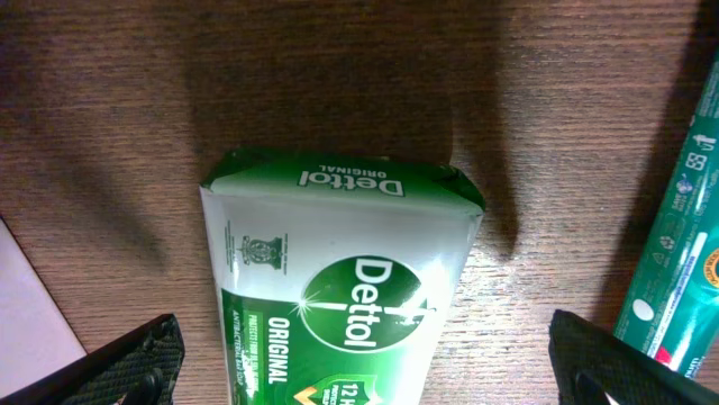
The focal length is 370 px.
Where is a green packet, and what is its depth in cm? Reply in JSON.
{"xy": [343, 232], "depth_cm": 6.9}
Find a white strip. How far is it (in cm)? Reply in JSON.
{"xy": [688, 269], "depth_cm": 9.0}
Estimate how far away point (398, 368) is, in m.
0.088
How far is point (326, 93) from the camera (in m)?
0.084
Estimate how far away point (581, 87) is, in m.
0.084
